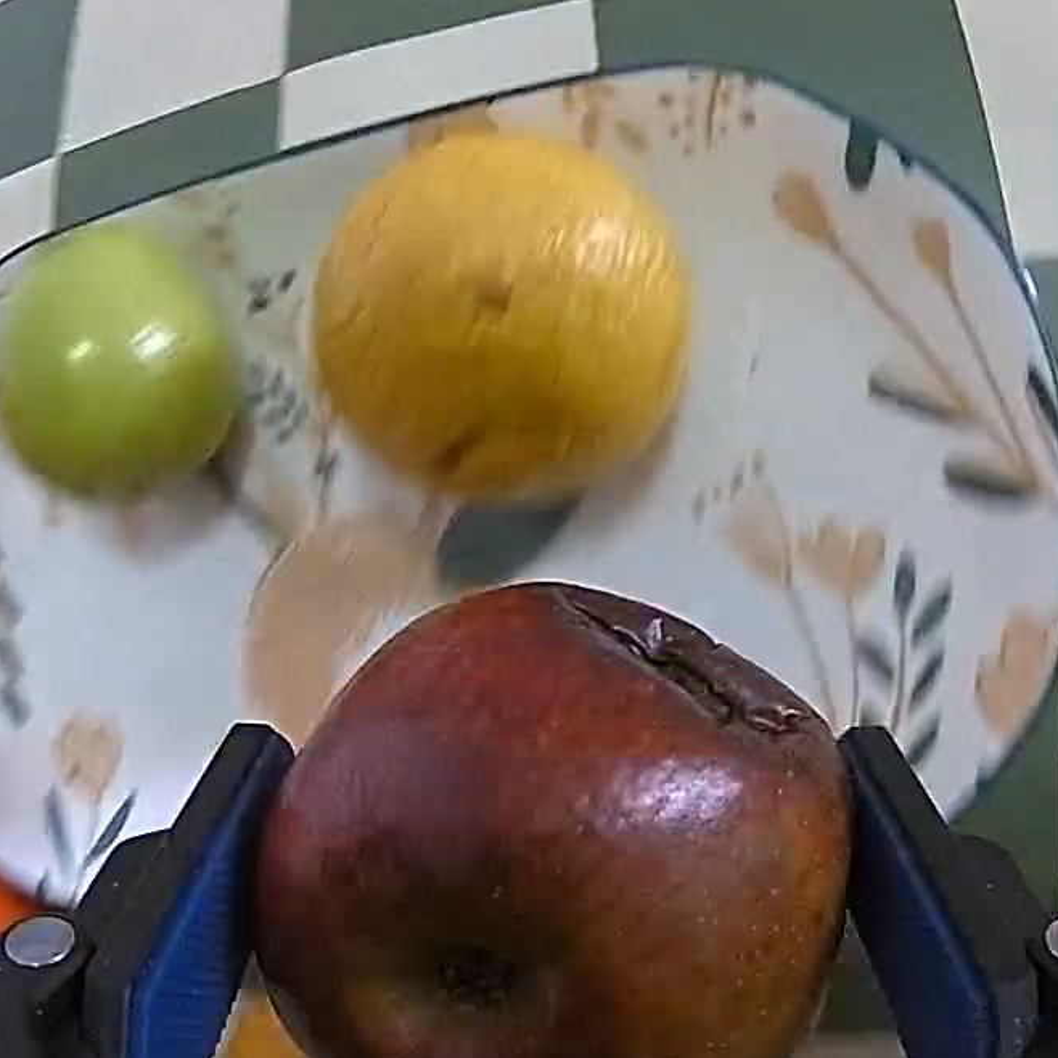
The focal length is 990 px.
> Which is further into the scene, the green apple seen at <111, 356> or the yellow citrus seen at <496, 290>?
Looks like the green apple.
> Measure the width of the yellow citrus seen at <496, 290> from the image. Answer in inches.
Approximately 2.2in.
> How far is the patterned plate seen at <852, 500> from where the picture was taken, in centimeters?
Its depth is about 16.7cm.
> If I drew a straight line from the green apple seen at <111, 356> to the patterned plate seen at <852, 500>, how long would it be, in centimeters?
About 13.5cm.
